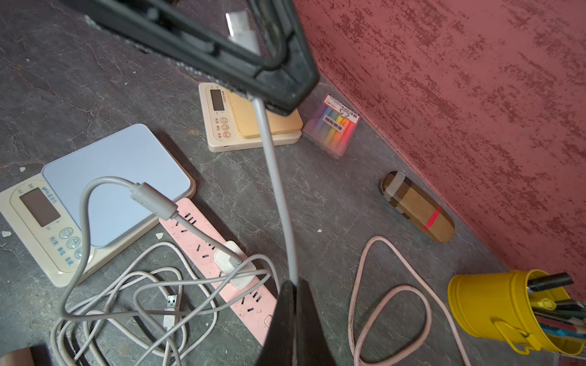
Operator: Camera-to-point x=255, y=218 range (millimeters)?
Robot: 331 millimeters
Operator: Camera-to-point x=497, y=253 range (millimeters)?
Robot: 462 millimeters
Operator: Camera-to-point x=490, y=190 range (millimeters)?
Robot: 410 millimeters
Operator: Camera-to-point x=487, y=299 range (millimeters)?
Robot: 314 millimeters
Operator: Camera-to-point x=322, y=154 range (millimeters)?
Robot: 423 millimeters
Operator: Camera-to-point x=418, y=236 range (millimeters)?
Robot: 406 millimeters
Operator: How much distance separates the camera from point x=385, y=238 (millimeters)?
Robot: 376 millimeters
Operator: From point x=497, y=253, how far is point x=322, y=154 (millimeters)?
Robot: 451 millimeters
